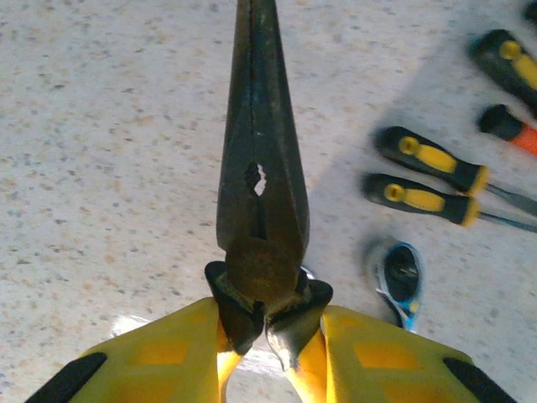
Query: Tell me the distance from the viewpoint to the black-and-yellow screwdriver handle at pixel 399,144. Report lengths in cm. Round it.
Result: 15 centimeters from the camera.
